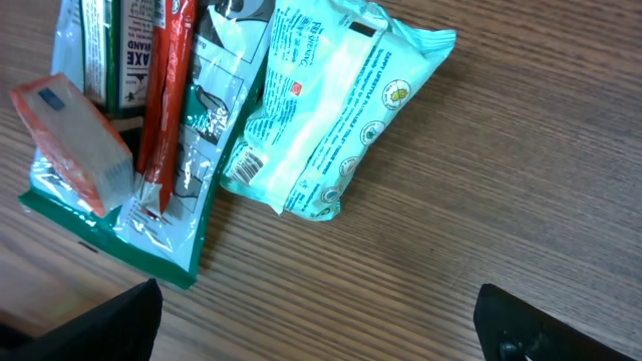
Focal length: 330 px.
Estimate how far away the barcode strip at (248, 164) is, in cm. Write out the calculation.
Actual size ≈ 1.6 cm
Opposite edges: (237, 179), (255, 156)
Size in pixels = √((255 - 237)² + (179 - 156)²) = 29 px
Distance = focal length · actual size / size in pixels = 330 · 1.6 / 29 = 18.2 cm
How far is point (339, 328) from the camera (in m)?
0.22
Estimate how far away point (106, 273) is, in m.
0.27
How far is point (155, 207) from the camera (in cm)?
19.0
